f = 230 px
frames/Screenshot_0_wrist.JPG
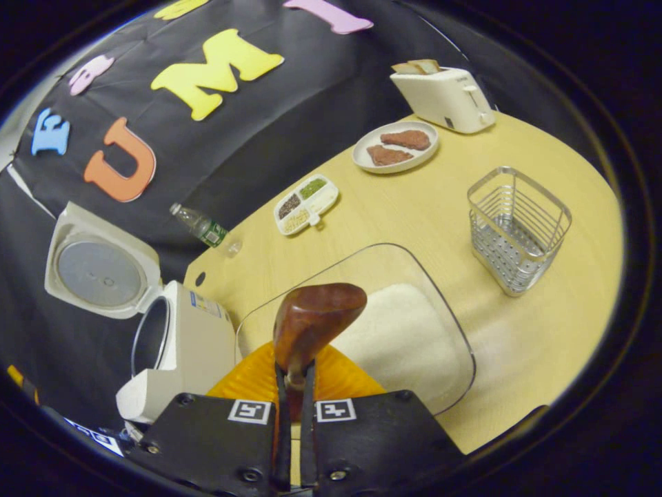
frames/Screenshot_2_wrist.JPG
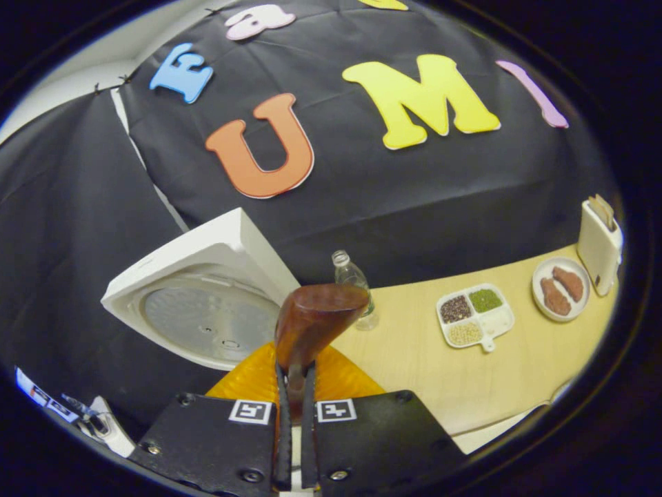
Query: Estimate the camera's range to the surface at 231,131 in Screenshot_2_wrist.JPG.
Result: 51.2 centimeters
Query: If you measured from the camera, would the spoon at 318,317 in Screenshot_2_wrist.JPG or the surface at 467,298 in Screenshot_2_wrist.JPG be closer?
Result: the spoon at 318,317 in Screenshot_2_wrist.JPG
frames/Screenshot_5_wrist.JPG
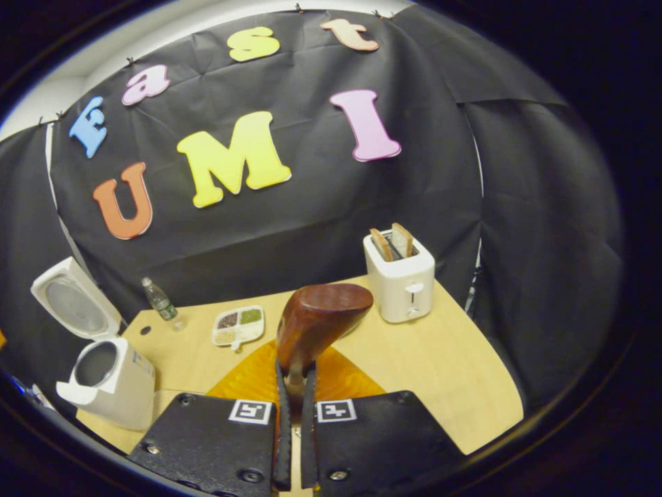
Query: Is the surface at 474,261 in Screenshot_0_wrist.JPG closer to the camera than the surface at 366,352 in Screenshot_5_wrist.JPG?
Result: yes
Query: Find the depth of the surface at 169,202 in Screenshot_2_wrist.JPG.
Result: 58.9 centimeters
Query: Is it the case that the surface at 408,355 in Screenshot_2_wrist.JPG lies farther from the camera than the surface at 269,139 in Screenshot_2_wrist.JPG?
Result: no
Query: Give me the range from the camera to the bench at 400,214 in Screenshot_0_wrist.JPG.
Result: 35.0 centimeters
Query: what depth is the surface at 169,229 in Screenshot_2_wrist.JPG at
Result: 60.0 centimeters
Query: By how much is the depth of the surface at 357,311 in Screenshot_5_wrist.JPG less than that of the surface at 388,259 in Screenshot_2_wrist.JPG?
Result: 58.1 centimeters
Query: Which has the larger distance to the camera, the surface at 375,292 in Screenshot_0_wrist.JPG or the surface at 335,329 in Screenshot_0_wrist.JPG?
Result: the surface at 375,292 in Screenshot_0_wrist.JPG
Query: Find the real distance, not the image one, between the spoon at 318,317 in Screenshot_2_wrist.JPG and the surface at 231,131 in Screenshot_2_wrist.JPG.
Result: 66.0 centimeters
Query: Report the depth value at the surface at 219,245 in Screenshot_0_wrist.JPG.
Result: 53.5 centimeters
